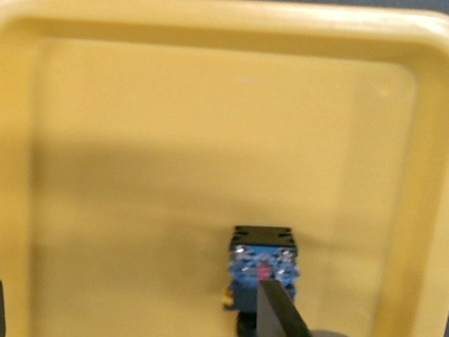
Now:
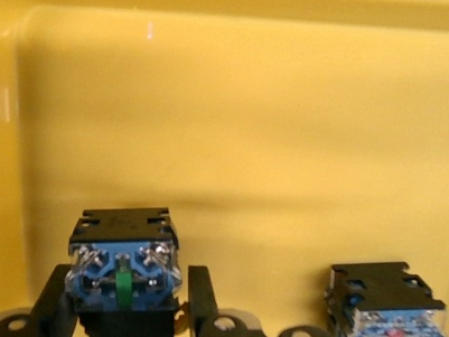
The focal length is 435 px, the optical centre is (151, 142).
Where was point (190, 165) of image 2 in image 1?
[132, 141]
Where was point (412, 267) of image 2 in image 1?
[296, 232]
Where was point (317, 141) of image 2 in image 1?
[215, 128]
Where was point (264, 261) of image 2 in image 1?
[185, 218]
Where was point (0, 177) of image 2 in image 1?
[11, 138]
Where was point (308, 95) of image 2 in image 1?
[206, 96]
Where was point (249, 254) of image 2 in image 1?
[173, 212]
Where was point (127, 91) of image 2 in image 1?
[92, 89]
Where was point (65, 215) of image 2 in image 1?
[52, 173]
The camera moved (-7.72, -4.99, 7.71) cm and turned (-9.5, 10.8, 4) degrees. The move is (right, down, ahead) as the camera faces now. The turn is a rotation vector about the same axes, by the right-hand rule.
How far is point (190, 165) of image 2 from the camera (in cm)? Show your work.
Same point in image 1: (132, 141)
Lens distortion: small
Corrected for the turn = (132, 141) rotated by (9.5, -10.8, -4) degrees = (45, 71)
Parallax in x = 45 − 190 = -145 px
Pixels from centre = 45 − 151 = -106 px
Depth = (focal length × move right − pixels from centre × move ahead) ÷ parallax = (435 × (-7.72) − (-106) × 7.71) ÷ (-145) = (-3358.2 − (-817.26)) ÷ (-145) = -2540.94 ÷ (-145) = 17.5 cm
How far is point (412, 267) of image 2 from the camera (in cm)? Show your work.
Same point in image 1: (296, 232)
Lens distortion: small
Corrected for the turn = (296, 232) rotated by (9.5, -10.8, -4) degrees = (211, 149)
Parallax in x = 211 − 412 = -201 px
Pixels from centre = 211 − 151 = 60 px
Depth = (focal length × move right − pixels from centre × move ahead) ÷ parallax = (435 × (-7.72) − 60 × 7.71) ÷ (-201) = (-3358.2 − 462.6) ÷ (-201) = -3820.8 ÷ (-201) = 19.0 cm
